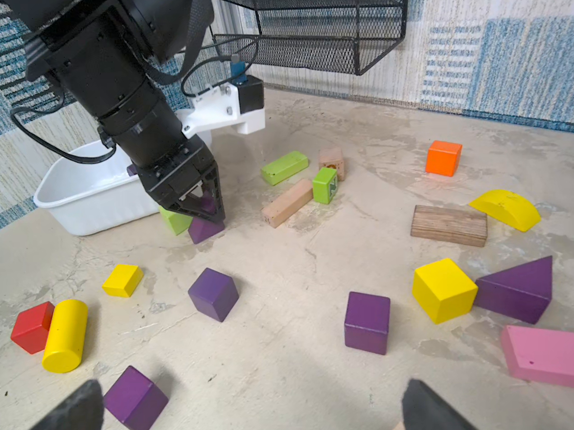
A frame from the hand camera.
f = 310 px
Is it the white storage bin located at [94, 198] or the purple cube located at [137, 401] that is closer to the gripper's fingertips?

The purple cube.

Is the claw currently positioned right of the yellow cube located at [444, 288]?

No.

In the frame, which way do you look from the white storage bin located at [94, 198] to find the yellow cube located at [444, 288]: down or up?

Down.

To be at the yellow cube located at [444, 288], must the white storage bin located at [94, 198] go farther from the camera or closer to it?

Closer.

